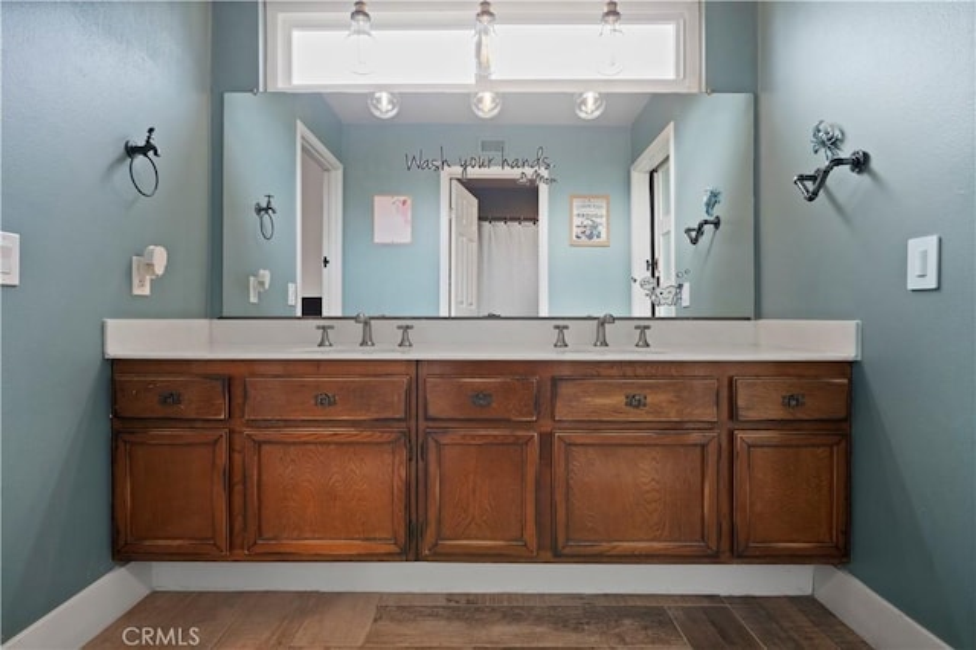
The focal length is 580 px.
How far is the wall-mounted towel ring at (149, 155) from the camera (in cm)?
184.9
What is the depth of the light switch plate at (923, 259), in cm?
145.5
